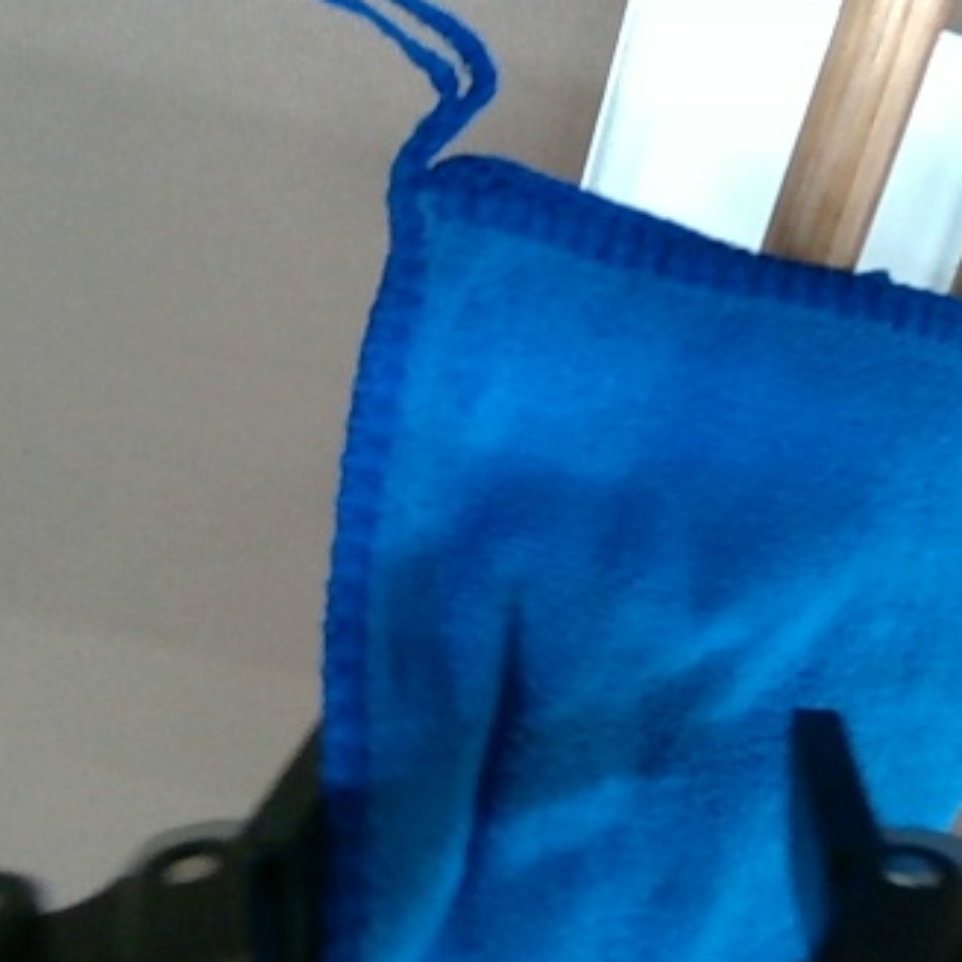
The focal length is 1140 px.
1. To center the towel at (684, 491) on the gripper's axis, what sideways and vertical motion is required (millimetres)? A rough figure will do. Reply in plain English.
15 mm to the right and 50 mm up to line up with the towel at (684, 491).
